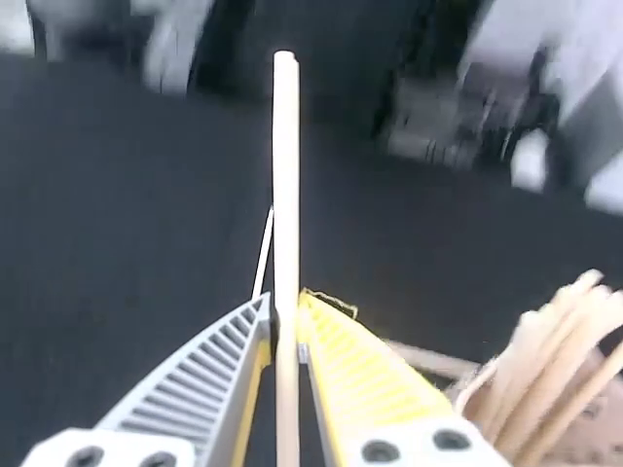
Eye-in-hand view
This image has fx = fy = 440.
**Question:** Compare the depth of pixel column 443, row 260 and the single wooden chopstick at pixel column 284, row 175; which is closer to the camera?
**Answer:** the single wooden chopstick at pixel column 284, row 175

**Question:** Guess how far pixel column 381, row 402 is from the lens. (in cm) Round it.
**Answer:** about 9 cm

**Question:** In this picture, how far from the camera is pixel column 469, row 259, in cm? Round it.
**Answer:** about 41 cm

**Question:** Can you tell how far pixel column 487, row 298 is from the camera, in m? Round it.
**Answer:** about 0.39 m

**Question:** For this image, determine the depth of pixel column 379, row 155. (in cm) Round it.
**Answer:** about 47 cm

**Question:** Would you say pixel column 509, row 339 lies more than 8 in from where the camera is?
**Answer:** yes

